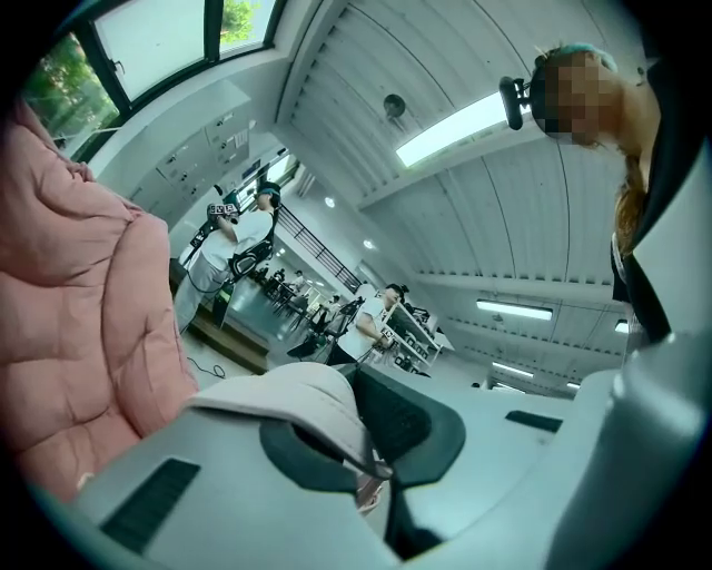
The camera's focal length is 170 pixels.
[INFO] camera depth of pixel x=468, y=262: 8.2 feet
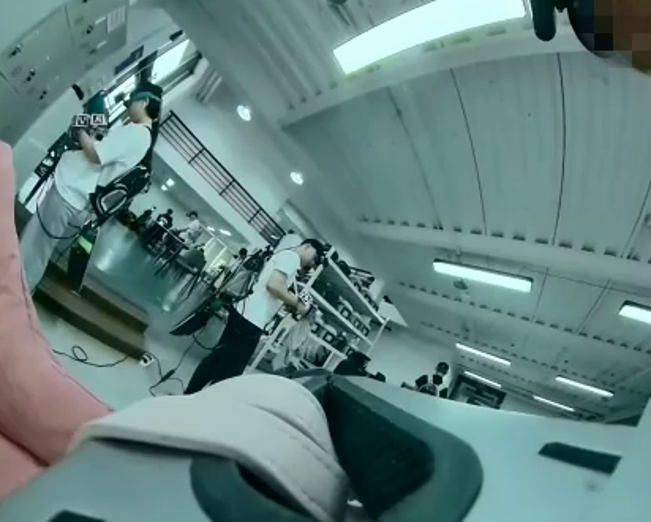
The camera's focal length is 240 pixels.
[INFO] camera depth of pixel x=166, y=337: 7.9 feet
